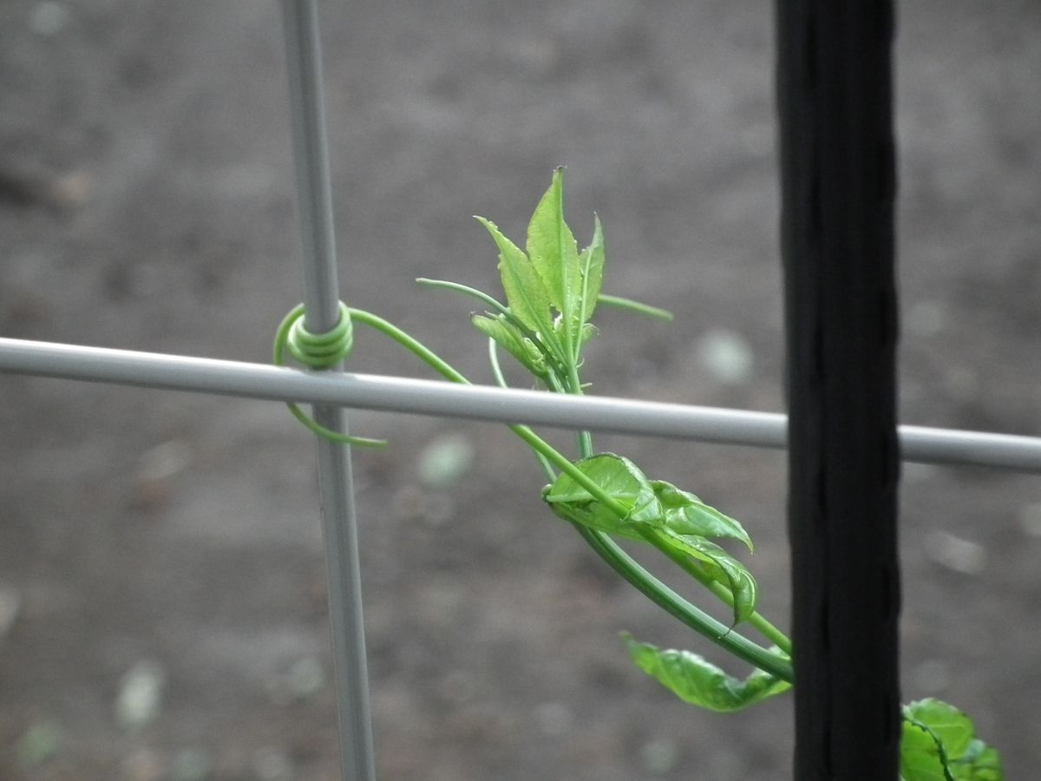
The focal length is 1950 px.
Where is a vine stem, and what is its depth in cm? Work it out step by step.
Pixel: (599, 538)
Edge pixels: (350, 311), (793, 679)
Size in the image = √((793 − 350)² + (679 − 311)²) = 576 px
Actual size ≈ 9.6 cm
Depth = focal length × actual size / size in the image = 1950 × 9.6 / 576 = 32.5 cm
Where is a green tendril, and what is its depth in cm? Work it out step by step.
Pixel: (317, 360)
Edge pixels: (298, 304), (343, 443)
Size in the image = √((343 − 298)² + (443 − 304)²) = 146 px
Actual size ≈ 2.5 cm
Depth = focal length × actual size / size in the image = 1950 × 2.5 / 146 = 33.4 cm
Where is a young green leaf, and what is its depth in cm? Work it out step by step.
Pixel: (556, 257)
Edge pixels: (553, 172), (572, 353)
Size in the image = √((572 − 553)² + (353 − 172)²) = 182 px
Actual size ≈ 3.0 cm
Depth = focal length × actual size / size in the image = 1950 × 3.0 / 182 = 32.1 cm
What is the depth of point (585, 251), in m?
0.326
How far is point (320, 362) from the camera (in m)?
0.327
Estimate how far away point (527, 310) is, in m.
0.322
